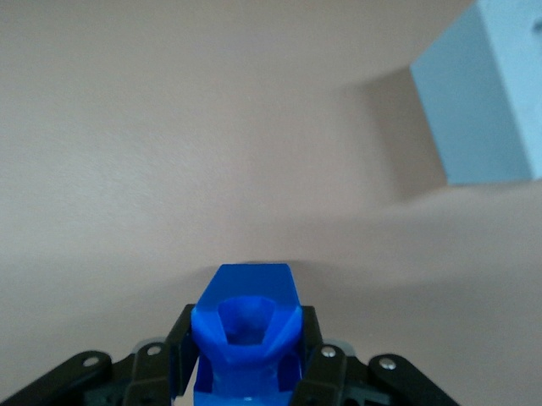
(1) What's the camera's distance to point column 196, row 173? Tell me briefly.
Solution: Estimated at 9.2 inches.
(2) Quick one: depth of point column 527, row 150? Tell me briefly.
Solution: Somewhere near 6.0 inches.
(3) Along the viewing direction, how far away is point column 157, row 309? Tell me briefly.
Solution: Somewhere near 9.2 inches.
